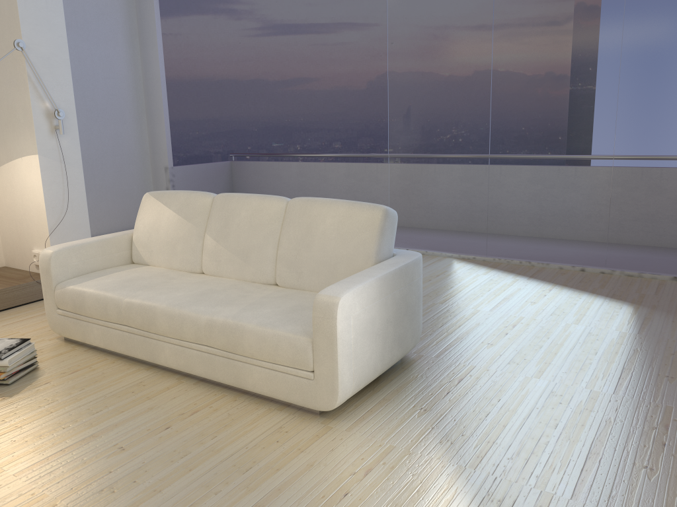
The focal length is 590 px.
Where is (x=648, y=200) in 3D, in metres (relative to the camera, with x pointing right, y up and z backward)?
(2.39, 0.41, -4.52)

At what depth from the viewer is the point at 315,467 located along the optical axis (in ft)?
7.19

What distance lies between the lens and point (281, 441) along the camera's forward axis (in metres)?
2.38

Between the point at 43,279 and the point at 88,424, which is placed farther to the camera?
the point at 43,279

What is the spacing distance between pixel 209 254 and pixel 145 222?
2.07ft

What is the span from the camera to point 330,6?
10.3 meters

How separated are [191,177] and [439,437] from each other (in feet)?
19.8

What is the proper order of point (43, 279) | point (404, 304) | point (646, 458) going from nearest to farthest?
1. point (646, 458)
2. point (404, 304)
3. point (43, 279)

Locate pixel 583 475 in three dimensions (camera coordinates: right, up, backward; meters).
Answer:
(0.87, -0.79, -2.09)

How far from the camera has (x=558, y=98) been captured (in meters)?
4.72

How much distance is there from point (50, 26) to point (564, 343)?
13.6 ft

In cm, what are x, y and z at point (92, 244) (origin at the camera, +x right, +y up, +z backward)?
(-155, 6, -369)

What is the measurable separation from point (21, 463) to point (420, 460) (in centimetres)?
153

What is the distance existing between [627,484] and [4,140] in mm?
4658

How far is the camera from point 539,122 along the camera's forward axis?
4.84 m

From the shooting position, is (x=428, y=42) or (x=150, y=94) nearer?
(x=428, y=42)

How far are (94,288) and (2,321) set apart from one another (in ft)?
3.75

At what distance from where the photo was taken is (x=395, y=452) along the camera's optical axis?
2272 mm

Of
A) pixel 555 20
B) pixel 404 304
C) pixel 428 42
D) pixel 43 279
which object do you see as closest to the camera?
pixel 404 304

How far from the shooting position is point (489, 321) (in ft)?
12.2

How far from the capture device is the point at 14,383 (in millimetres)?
2988

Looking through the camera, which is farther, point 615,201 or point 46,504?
point 615,201

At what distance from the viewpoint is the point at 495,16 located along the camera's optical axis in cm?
486
